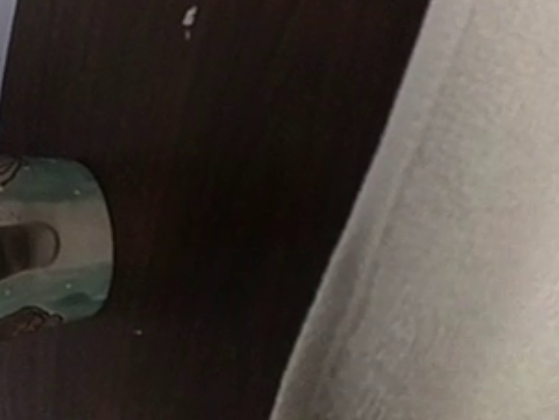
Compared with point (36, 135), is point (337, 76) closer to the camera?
Yes.
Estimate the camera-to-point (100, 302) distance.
26.5 centimeters.
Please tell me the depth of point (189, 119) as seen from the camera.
21.6 centimeters.
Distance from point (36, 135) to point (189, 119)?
13.8 centimeters.
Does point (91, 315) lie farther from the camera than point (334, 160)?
Yes.
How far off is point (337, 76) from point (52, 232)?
13.2 centimeters.
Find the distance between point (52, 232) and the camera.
23.4 centimeters.
